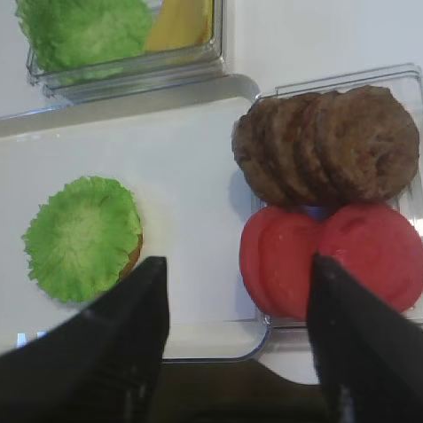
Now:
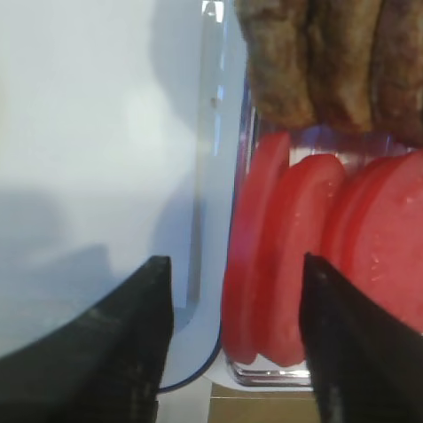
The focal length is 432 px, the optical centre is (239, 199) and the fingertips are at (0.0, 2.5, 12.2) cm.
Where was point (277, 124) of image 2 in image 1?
[267, 202]
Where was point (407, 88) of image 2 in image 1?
[311, 172]
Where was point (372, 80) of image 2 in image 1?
[300, 174]
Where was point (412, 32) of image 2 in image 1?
[304, 152]
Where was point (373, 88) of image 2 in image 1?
[302, 177]
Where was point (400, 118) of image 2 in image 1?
[320, 187]
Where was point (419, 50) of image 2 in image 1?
[310, 157]
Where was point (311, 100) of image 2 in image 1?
[281, 189]
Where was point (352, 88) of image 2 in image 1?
[292, 179]
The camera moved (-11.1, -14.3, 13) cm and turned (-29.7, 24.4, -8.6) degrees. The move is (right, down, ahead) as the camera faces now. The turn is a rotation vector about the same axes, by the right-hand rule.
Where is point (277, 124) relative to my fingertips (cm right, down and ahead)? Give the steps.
In image 1: (267, 202)
Lens distortion: small
Without the rotation = (267, 202) rotated by (29.7, -24.4, 8.6) degrees = (80, -67)
Shift in x = 80 - 277 = -197 px
Pixels from centre = 80 - 239 = -159 px
Depth = (focal length × move right - pixels from centre × move ahead) / shift = (432 × (-11.1) - (-159) × 13) / (-197) = (-4795.2 - (-2067)) / (-197) = -2728.2 / (-197) = 13.8 cm
Right of the camera = (x - centre x) × depth / focal length = (277 - 239) × 13.8 / 432 = 1.2 cm
Down from the camera = (y - centre y) × depth / focal length = (124 - 199) × 13.8 / 432 = -2.4 cm
Offset = (right, down, depth) - fingertips = (1.2, -2.4, 13.8) - (0.0, 2.5, 12.2) = (1.2, -4.9, 1.6) cm
Between the fingers? no
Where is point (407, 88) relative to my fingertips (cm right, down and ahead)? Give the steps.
In image 1: (311, 172)
Lens distortion: small
Without the rotation = (311, 172) rotated by (29.7, -24.4, 8.6) degrees = (140, -92)
Shift in x = 140 - 407 = -267 px
Pixels from centre = 140 - 239 = -99 px
Depth = (focal length × move right - pixels from centre × move ahead) / shift = (432 × (-11.1) - (-99) × 13) / (-267) = (-4795.2 - (-1287)) / (-267) = -3508.2 / (-267) = 13.1 cm
Right of the camera = (x - centre x) × depth / focal length = (407 - 239) × 13.1 / 432 = 5.1 cm
Down from the camera = (y - centre y) × depth / focal length = (88 - 199) × 13.1 / 432 = -3.4 cm
Offset = (right, down, depth) - fingertips = (5.1, -3.4, 13.1) - (0.0, 2.5, 12.2) = (5.1, -5.9, 0.9) cm
Between the fingers? no
